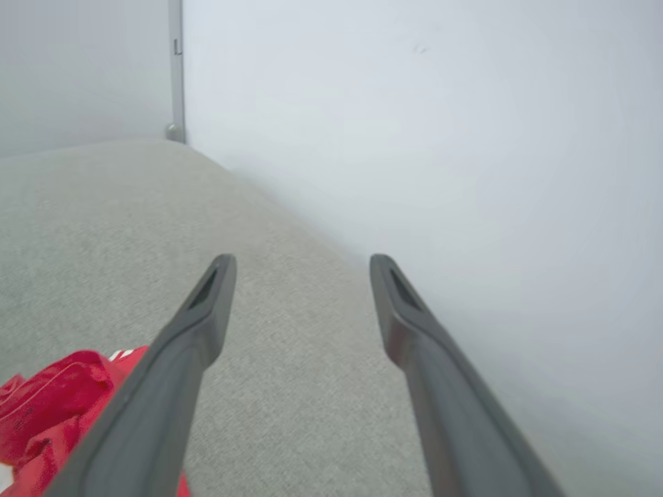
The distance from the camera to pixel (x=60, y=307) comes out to 28.6cm.
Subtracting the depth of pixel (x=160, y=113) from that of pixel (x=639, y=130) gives -56.3cm.
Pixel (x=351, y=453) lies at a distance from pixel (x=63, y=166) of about 54.6cm.
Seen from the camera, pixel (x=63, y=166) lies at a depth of 46.8cm.
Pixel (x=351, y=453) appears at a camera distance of 26.4cm.
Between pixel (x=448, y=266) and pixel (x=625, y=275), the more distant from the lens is pixel (x=448, y=266).
